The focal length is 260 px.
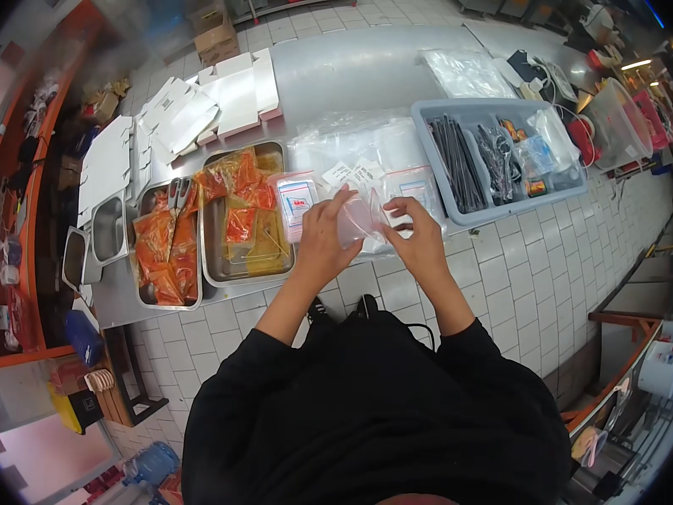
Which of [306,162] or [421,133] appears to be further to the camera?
[306,162]

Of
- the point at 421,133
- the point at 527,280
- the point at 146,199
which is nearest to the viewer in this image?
the point at 421,133

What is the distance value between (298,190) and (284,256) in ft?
0.471

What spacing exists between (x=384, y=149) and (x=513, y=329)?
1456 millimetres

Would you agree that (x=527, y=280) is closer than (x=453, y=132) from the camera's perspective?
No

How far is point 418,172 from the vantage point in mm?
518

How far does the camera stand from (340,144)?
557mm

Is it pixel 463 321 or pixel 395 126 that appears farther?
pixel 395 126

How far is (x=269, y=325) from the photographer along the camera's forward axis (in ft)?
1.217

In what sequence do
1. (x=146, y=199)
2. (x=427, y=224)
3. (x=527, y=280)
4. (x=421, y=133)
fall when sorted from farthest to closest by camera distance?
(x=527, y=280) > (x=146, y=199) > (x=421, y=133) > (x=427, y=224)

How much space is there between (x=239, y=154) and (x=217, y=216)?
0.502 feet

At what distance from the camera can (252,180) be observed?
548mm

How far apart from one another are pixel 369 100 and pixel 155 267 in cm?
65.4

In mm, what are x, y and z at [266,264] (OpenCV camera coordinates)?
(-150, 26, 544)

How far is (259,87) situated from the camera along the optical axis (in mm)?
584

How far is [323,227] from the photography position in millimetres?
362

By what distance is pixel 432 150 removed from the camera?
47.0 cm

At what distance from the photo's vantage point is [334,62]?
590 mm

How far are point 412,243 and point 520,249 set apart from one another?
58.81 inches

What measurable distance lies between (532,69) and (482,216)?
2.188 ft

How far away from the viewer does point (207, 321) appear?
4.543 feet

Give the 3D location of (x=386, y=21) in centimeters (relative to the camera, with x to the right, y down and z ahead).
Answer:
(44.1, -198.1, 152.5)

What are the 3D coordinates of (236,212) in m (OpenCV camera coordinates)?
(-0.227, -0.091, 0.552)
